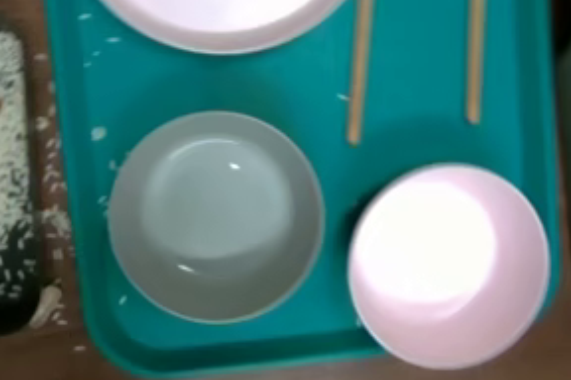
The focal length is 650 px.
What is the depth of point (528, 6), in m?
0.40
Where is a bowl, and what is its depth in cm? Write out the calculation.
Position in the image: (215, 206)
Opposite edges: (140, 142), (290, 292)
Size in the image = sqrt((290 - 140)^2 + (292 - 142)^2) = 212 px
Actual size ≈ 12.1 cm
Distance = focal length * actual size / size in the image = 650 * 12.1 / 212 = 37.1 cm
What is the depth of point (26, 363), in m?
0.41
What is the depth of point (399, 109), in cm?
40.8
